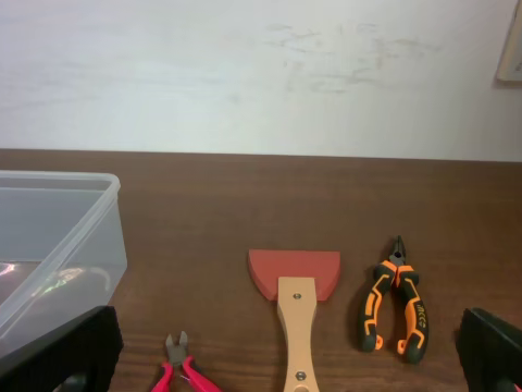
### Given the gripper's current pointing direction, how far ahead of the fingertips is the container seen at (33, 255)?
Options: 0.127 m | 0.226 m
0.226 m

### How far must the arm move sideways so the gripper is aligned with the container?
Options: 0.259 m to the left | 0.259 m to the right
0.259 m to the left

